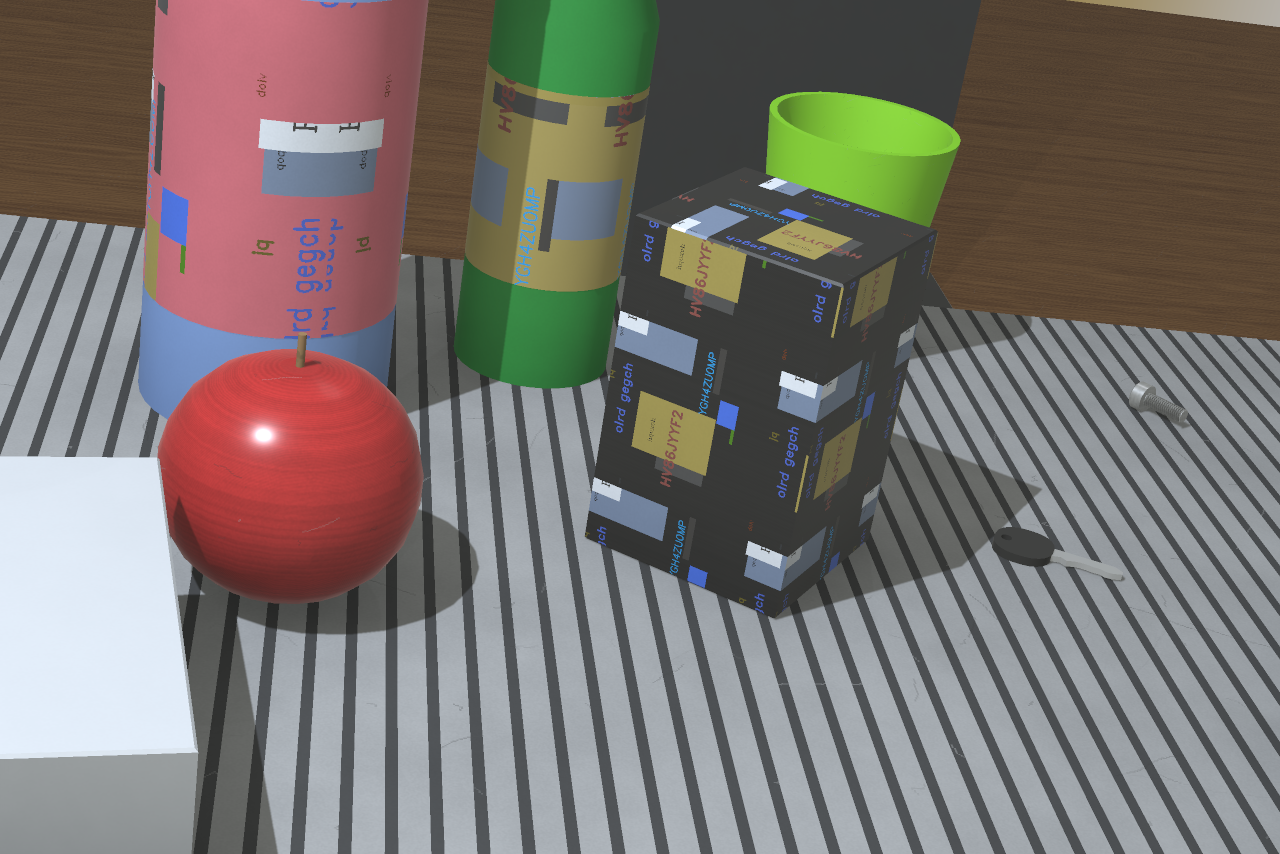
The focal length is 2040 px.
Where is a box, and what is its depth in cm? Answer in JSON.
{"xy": [755, 384], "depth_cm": 62.0}
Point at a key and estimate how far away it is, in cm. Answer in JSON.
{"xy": [1043, 552], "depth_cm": 70.6}
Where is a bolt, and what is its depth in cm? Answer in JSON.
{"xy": [1149, 399], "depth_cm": 83.4}
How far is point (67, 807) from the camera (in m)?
0.45
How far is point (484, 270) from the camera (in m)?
0.76
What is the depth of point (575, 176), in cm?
73.6
